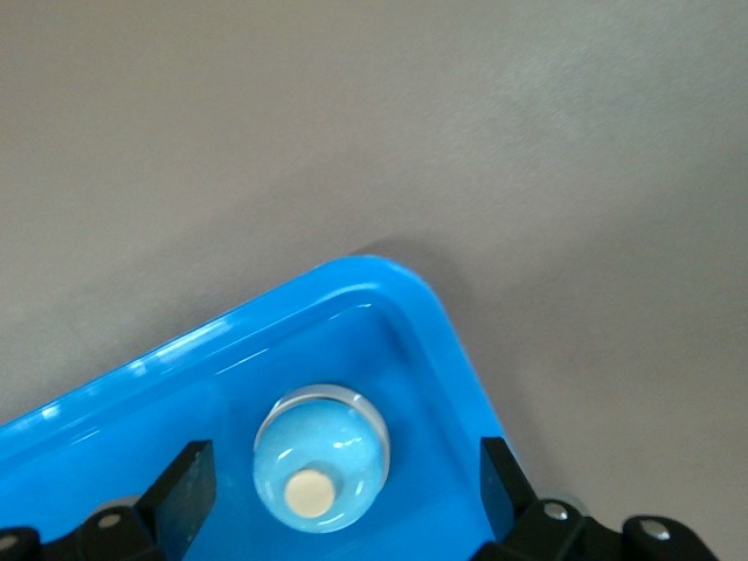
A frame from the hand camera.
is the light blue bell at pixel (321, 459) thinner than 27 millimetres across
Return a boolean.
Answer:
False
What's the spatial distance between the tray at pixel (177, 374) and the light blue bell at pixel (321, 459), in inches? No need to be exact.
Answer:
3 inches.
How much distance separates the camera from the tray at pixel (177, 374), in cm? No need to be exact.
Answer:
19 centimetres.
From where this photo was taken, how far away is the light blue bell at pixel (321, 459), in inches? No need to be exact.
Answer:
7 inches.
